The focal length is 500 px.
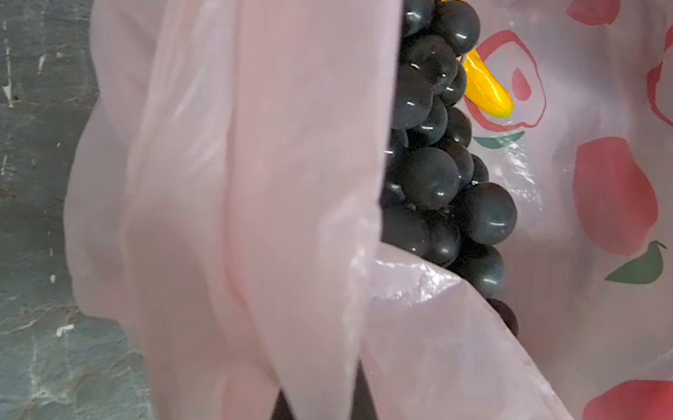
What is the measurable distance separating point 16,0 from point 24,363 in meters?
0.10

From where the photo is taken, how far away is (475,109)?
0.733 feet

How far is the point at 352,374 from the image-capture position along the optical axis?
0.255ft

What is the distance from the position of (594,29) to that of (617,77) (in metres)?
0.03

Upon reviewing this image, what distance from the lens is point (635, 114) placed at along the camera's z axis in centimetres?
25.8

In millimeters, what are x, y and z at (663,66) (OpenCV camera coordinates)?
(167, -69, 249)

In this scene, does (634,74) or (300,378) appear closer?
(300,378)

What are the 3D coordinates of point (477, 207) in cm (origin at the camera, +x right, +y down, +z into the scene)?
(4.6, -0.2, 16.5)

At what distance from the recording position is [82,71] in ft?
0.51

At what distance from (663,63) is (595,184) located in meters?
0.07

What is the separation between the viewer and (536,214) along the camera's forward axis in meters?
0.24

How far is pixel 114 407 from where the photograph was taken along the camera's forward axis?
16.3cm

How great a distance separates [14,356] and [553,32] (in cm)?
25.3

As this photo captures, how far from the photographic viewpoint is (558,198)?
0.24m

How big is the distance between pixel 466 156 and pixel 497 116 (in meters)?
0.07

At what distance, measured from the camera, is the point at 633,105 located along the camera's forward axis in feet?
0.85

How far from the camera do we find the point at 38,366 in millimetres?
153

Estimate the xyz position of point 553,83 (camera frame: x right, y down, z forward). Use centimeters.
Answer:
(10.8, -6.0, 24.3)
